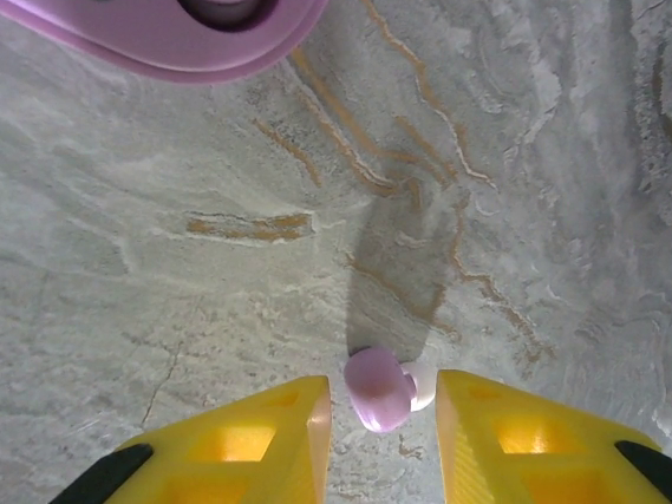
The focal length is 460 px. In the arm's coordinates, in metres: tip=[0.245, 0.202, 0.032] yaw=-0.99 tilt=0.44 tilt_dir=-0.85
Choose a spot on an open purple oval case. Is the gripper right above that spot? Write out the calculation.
Open purple oval case: at (224, 8)
Spot straight below the gripper: (346, 339)
Error right in the picture ≈ -0.021 m
Error up in the picture ≈ 0.071 m
Picture right, in the arm's axes = (cos(yaw), sin(yaw)) = (cos(-0.99), sin(-0.99)) = (0.549, -0.836)
Picture up, in the arm's axes = (-sin(yaw), cos(yaw)) = (0.836, 0.549)
Move = error right · picture right + error up · picture up = -0.021 · (0.549, -0.836) + 0.071 · (0.836, 0.549) = (0.048, 0.057) m
New position = tip + move = (0.245, 0.202) + (0.048, 0.057) = (0.293, 0.259) m
Distance to move = √(0.048² + 0.057²) = 0.075 m
Lined up (within 0.02 m)? 0.075 ≥ 0.02, so no
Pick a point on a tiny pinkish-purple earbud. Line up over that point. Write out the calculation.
Tiny pinkish-purple earbud: at (376, 387)
Spot straight below the gripper: (346, 339)
Error right in the picture ≈ 0.003 m
Error up in the picture ≈ -0.008 m
Picture right, in the arm's axes = (cos(yaw), sin(yaw)) = (cos(-0.99), sin(-0.99)) = (0.549, -0.836)
Picture up, in the arm's axes = (-sin(yaw), cos(yaw)) = (0.836, 0.549)
Move = error right · picture right + error up · picture up = 0.003 · (0.549, -0.836) + (-0.008) · (0.836, 0.549) = (-0.005, -0.007) m
New position = tip + move = (0.245, 0.202) + (-0.005, -0.007) = (0.240, 0.195) m
Distance to move = √((-0.005)² + (-0.007)²) = 0.009 m
Lined up to begin with (within 0.02 m)? 0.009 < 0.02, so yes
